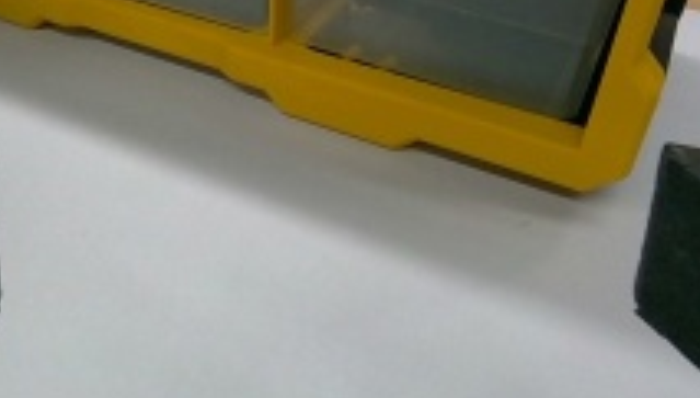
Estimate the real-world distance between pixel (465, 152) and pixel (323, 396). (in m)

About 0.112 meters

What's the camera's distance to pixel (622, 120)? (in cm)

About 23.6 centimeters

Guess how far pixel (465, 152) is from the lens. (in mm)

About 264 millimeters

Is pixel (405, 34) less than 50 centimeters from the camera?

Yep

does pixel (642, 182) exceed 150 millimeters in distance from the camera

Yep

